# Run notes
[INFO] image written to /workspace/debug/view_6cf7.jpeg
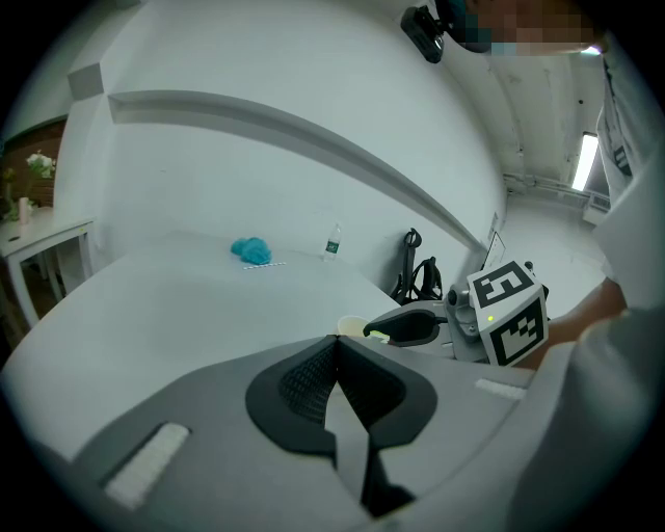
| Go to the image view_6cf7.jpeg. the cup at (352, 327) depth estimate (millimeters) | 270 |
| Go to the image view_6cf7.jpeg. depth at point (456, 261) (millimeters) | 2020 |
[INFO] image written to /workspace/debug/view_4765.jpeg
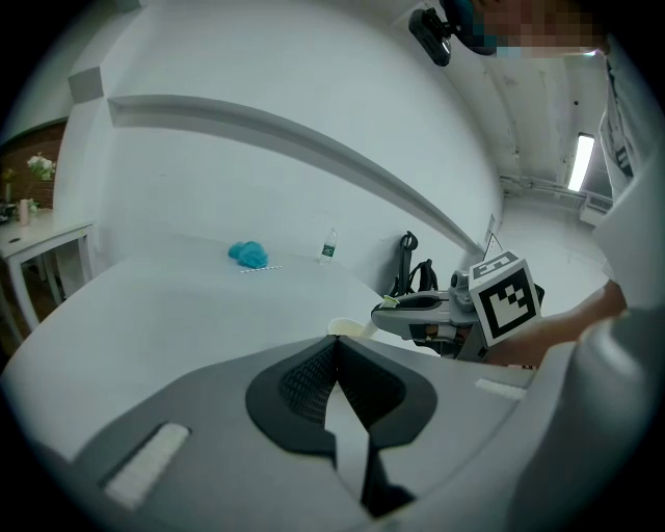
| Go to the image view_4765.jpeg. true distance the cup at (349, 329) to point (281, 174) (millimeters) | 921 |
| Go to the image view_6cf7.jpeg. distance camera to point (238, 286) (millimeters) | 391 |
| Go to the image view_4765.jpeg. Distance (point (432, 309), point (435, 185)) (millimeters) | 1536 |
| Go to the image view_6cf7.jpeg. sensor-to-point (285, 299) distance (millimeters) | 412 |
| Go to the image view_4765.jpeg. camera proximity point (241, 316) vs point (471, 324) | point (471, 324) |
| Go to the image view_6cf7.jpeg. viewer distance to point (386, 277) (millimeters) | 1479 |
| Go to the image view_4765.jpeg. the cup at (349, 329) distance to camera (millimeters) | 280 |
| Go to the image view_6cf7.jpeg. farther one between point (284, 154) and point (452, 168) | point (452, 168) |
